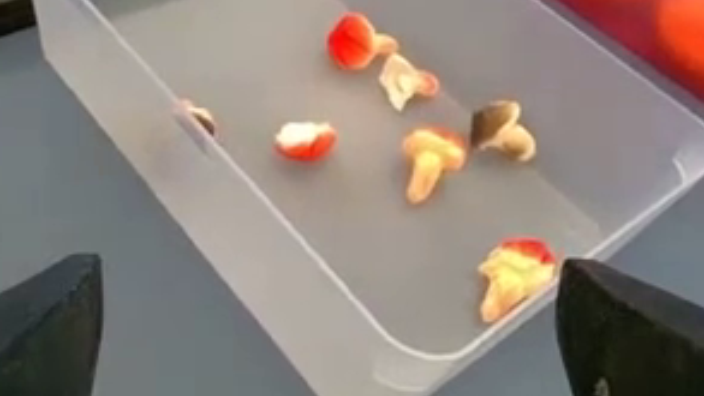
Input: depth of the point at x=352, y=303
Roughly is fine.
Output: around 9 in
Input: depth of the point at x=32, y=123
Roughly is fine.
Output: around 13 in
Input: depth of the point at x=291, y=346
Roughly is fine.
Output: around 11 in
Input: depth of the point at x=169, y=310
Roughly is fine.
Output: around 11 in
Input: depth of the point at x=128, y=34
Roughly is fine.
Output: around 15 in
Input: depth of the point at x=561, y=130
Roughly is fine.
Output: around 15 in
